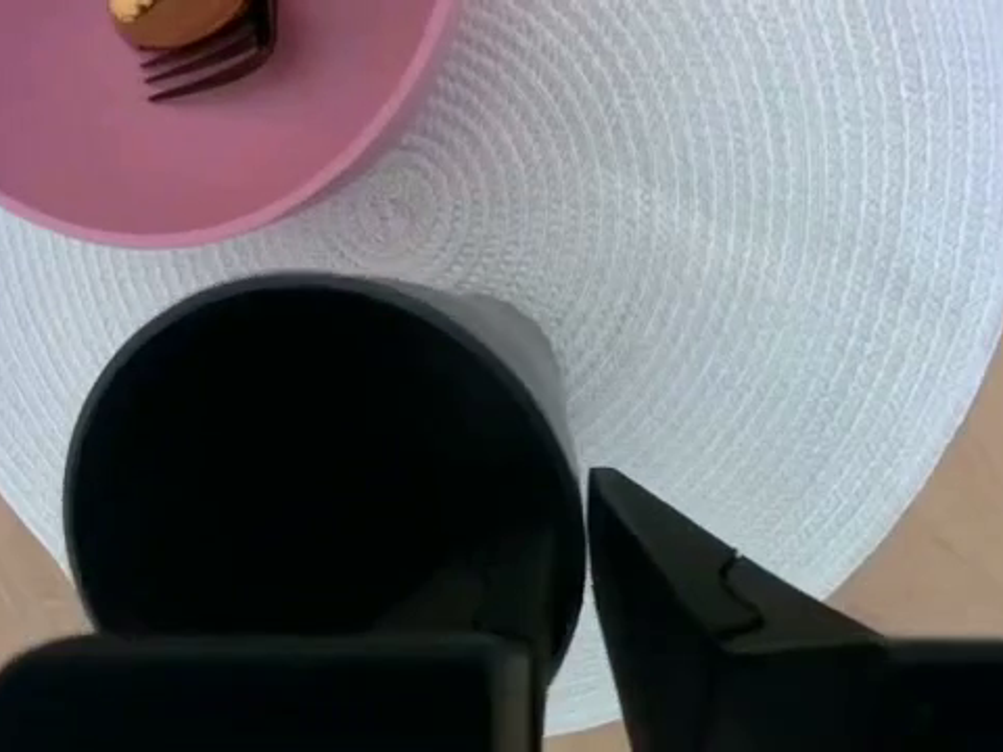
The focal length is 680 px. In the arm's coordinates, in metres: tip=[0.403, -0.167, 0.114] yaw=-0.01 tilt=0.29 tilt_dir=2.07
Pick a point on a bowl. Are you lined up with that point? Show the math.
Bowl: pixel (9, 76)
Spot straight below the gripper: (584, 413)
Offset right in the picture ≈ -0.150 m
Offset up in the picture ≈ 0.091 m
Picture right, in the arm's axes = (cos(yaw), sin(yaw)) = (cos(-0.01), sin(-0.01)) = (1.000, -0.010)
Picture up, in the arm's axes = (-sin(yaw), cos(yaw)) = (0.010, 1.000)
Move = offset right * picture right + offset up * picture up = -0.150 * (1.000, -0.010) + 0.091 * (0.010, 1.000) = (-0.149, 0.092) m
New position = tip + move = (0.403, -0.167) + (-0.149, 0.092) = (0.254, -0.075) m
Distance to move = sqrt((-0.149)^2 + 0.092^2) = 0.175 m
Lined up (within 0.02 m)? 0.175 >= 0.02, so no
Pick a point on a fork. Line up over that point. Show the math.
Fork: pixel (241, 44)
Spot straight below the gripper: (584, 413)
Offset right in the picture ≈ -0.097 m
Offset up in the picture ≈ 0.103 m
Picture right, in the arm's axes = (cos(yaw), sin(yaw)) = (cos(-0.01), sin(-0.01)) = (1.000, -0.010)
Picture up, in the arm's axes = (-sin(yaw), cos(yaw)) = (0.010, 1.000)
Move = offset right * picture right + offset up * picture up = -0.097 * (1.000, -0.010) + 0.103 * (0.010, 1.000) = (-0.096, 0.104) m
New position = tip + move = (0.403, -0.167) + (-0.096, 0.104) = (0.307, -0.063) m
Distance to move = sqrt((-0.096)^2 + 0.104^2) = 0.142 m
Lined up to begin with (within 0.02 m)? 0.142 >= 0.02, so no
